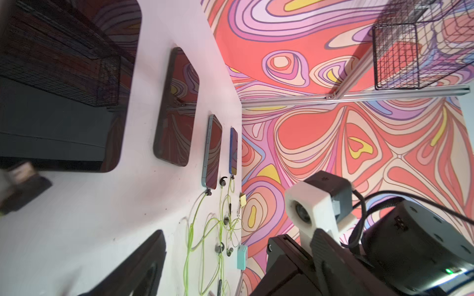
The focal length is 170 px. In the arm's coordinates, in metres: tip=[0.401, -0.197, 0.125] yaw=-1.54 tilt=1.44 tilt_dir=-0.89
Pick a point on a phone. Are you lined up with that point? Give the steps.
Phone: at (214, 127)
Going straight down, the gripper lands at: (81, 229)
Offset right in the picture ~ 0.244 m
Offset up in the picture ~ 0.136 m
Picture right, in the arm's axes = (cos(yaw), sin(yaw)) = (cos(-1.54), sin(-1.54)) = (0.031, -1.000)
Picture up, in the arm's axes = (-sin(yaw), cos(yaw)) = (1.000, 0.031)
Move = offset right * picture right + offset up * picture up = 0.244 * (0.031, -1.000) + 0.136 * (1.000, 0.031) = (0.144, -0.240) m
New position = tip + move = (0.401, -0.197) + (0.144, -0.240) = (0.545, -0.437) m
Length of the move = sqrt(0.144**2 + (-0.240)**2) = 0.280 m
Lined up (within 0.02 m)? 0.280 >= 0.02, so no
